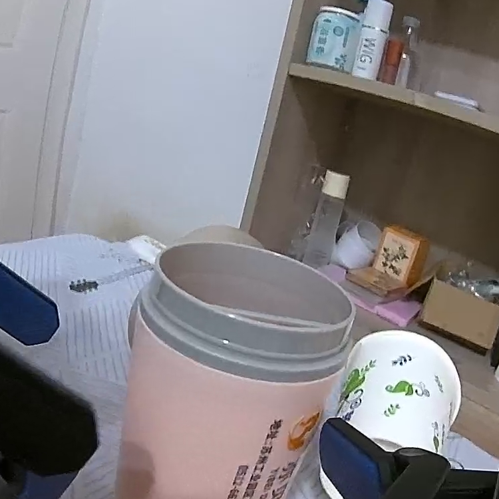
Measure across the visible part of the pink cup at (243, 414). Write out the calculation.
True size ≈ 5.4 cm
Endpoints: (128, 392), (315, 428)
Apparent size = √((315 - 128)² + (428 - 392)²) = 190 px
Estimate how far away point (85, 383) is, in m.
0.269
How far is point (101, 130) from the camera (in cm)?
134.8
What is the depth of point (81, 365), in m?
0.281
